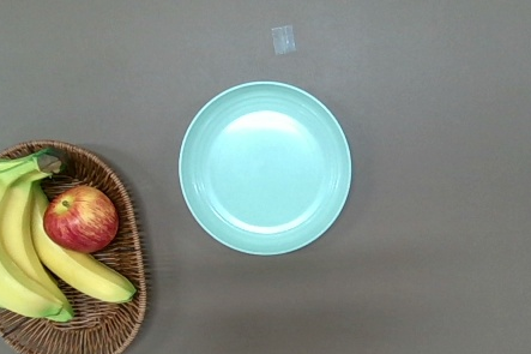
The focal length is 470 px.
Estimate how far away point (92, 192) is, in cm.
51.5
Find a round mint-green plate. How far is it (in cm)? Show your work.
Position in the image: (264, 163)
Edge pixels: (264, 82), (264, 255)
Span in the image = 255 - 82 = 173 px
True span ~ 19.9 cm
Distance = focal length * true span / span in the image = 470 * 19.9 / 173 = 54.1 cm
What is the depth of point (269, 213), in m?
0.558
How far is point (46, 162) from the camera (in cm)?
49.3
